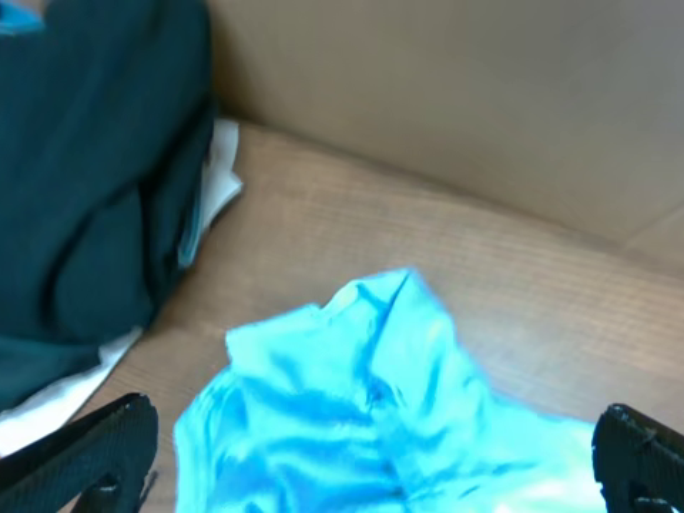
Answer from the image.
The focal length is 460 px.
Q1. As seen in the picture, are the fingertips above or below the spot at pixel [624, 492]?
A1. above

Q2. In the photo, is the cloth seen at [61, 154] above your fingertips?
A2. yes

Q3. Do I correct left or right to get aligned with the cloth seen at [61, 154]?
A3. left

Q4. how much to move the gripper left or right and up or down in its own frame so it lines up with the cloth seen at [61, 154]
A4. 14.6 cm to the left and 2.2 cm up

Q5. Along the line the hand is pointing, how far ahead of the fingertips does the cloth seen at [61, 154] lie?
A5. around 14.0 cm

